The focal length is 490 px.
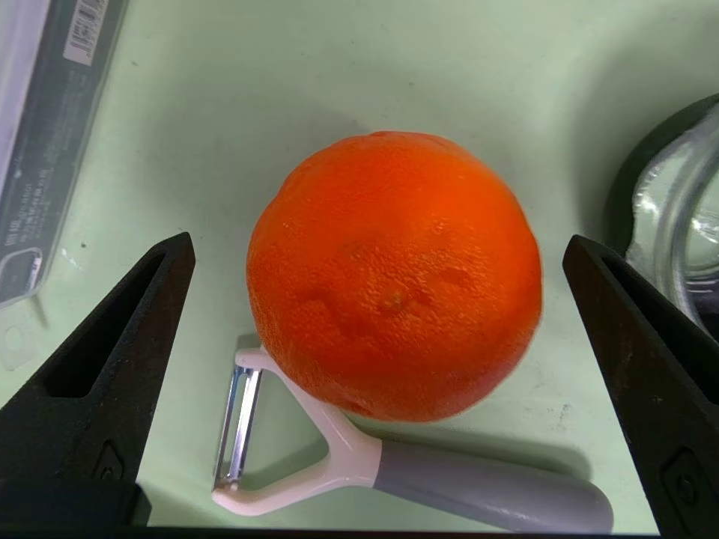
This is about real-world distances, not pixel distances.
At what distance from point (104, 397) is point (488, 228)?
0.074 meters

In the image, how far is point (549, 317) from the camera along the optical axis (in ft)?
0.565

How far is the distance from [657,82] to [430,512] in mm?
170

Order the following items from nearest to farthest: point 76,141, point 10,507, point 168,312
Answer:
point 10,507, point 168,312, point 76,141

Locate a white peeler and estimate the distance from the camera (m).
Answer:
(331, 465), 0.173 m

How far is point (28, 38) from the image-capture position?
12.0 centimetres

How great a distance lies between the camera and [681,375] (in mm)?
79

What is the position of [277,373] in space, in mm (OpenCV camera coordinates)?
(-30, 37, 172)

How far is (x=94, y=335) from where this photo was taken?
3.25 inches

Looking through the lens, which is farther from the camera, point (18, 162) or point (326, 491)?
point (326, 491)

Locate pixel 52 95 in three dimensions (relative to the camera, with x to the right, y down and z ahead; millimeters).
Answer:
(-87, -49, 133)

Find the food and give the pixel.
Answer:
[392, 272]

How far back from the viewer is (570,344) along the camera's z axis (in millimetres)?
174

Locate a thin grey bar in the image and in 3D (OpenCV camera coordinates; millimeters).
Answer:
(13, 150), at (-95, -32, 127)

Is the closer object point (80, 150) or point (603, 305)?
point (603, 305)

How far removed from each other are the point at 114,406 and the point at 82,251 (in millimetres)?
114

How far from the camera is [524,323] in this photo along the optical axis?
0.105 meters

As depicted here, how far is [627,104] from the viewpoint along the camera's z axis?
6.15 inches

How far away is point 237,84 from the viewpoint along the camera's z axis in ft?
0.510

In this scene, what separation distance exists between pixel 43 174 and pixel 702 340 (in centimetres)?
17.1
